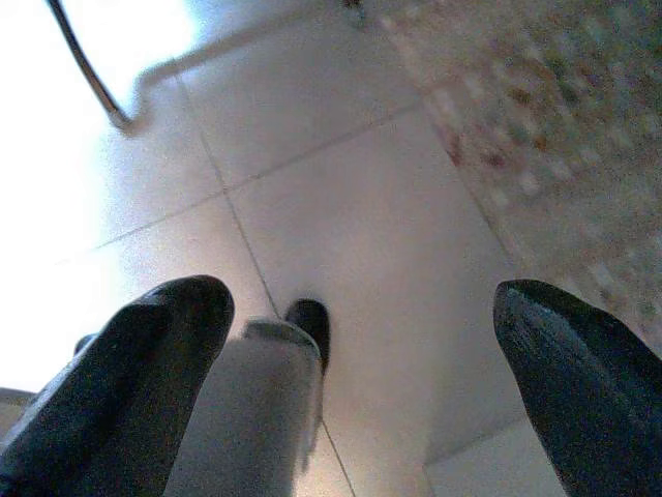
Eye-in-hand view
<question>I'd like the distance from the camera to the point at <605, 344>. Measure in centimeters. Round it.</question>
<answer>The camera is 7 centimeters from the point at <605, 344>.</answer>
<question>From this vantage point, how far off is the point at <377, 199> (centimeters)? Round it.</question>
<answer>Roughly 65 centimeters.</answer>
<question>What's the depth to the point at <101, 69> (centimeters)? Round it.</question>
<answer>69 centimeters or so.</answer>
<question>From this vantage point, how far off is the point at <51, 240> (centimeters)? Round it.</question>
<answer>Estimated at 66 centimeters.</answer>
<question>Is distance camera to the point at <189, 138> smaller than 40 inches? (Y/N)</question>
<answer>Y</answer>
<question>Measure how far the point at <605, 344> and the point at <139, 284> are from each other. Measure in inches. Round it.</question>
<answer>The distance is about 26 inches.</answer>
